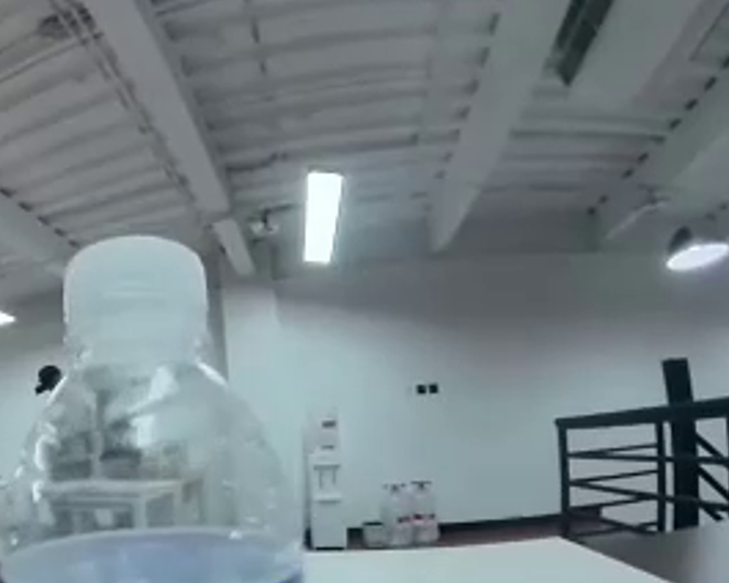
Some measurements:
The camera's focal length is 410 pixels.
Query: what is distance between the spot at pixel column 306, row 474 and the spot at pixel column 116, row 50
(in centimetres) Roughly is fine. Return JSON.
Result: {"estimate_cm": 335}
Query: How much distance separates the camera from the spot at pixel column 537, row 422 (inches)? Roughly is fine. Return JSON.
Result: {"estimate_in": 158}
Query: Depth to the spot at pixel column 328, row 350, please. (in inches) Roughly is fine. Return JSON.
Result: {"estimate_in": 156}
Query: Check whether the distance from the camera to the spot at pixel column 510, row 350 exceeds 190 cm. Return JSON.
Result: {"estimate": true}
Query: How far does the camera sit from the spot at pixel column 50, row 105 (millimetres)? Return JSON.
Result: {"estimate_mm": 1924}
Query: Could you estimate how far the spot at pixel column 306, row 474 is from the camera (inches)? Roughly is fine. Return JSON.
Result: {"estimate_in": 137}
